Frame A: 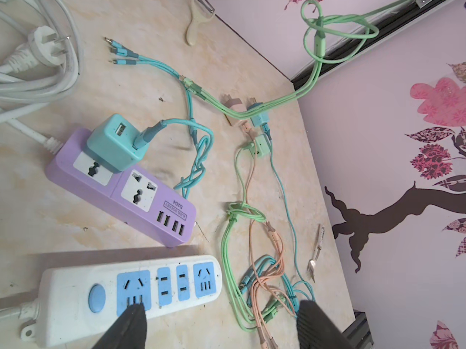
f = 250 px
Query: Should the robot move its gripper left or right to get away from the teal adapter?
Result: right
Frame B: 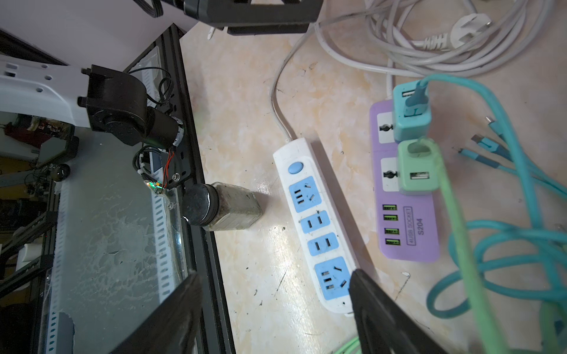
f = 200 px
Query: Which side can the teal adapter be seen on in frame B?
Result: right
